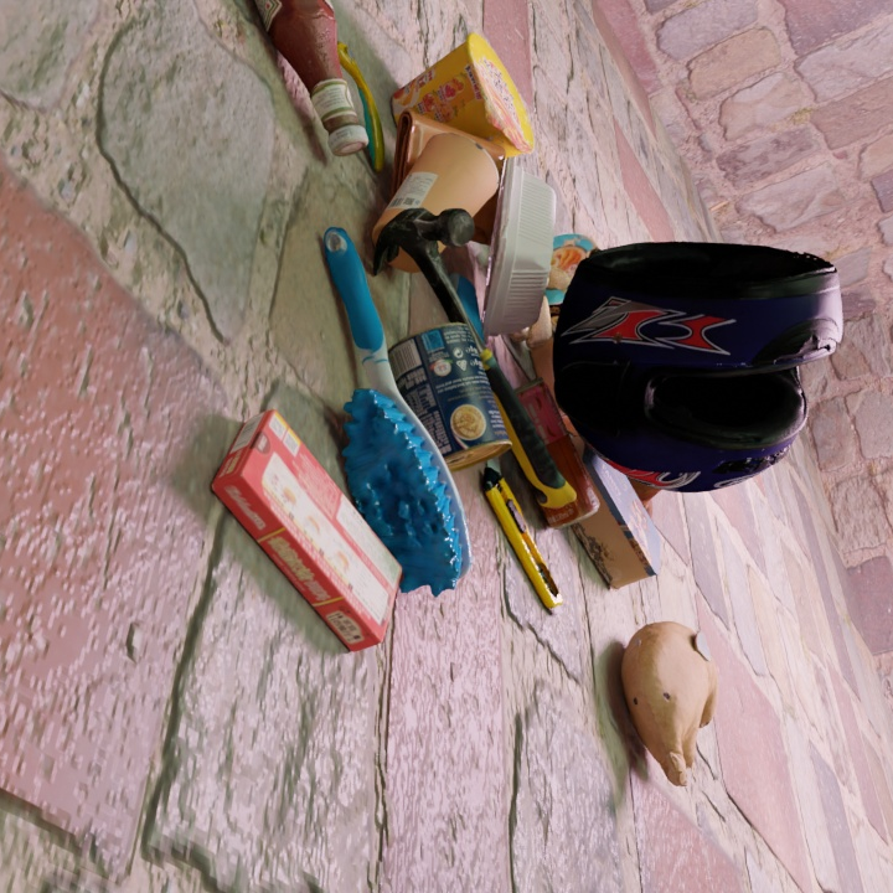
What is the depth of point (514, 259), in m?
1.154
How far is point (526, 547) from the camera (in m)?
1.055
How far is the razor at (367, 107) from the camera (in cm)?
109.4
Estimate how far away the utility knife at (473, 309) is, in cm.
110.7
